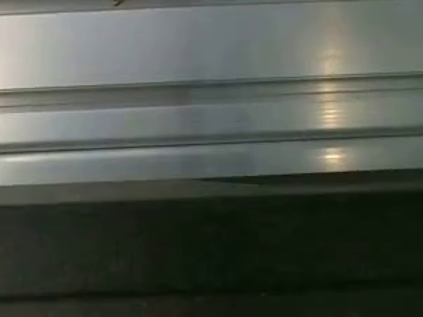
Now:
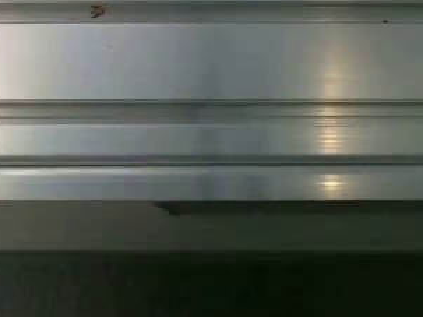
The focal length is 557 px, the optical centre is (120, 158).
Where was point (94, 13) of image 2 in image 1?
[115, 1]
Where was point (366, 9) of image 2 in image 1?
out of view
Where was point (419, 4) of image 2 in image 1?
out of view
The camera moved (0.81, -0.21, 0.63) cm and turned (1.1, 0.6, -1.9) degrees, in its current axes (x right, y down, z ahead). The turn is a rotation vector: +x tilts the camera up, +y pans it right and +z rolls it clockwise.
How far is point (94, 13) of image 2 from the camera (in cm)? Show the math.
In image 1: (115, 1)
Lens distortion: small
Without the rotation = (115, 1) rotated by (-1.1, -0.6, 1.9) degrees = (114, 12)
Parallax in x = 114 − 94 = 20 px
Pixels from centre = 114 − 120 = -6 px
Depth = (focal length × move right − pixels from centre × move ahead) ÷ parallax = (557 × 0.81 − (-6) × 0.63) ÷ 20 = (451.17 − (-3.78)) ÷ 20 = 454.95 ÷ 20 = 22.7 cm
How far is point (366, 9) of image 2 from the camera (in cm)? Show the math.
In image 1: out of view, so can't triangulate
Depth by eye ≈ 22.6 cm
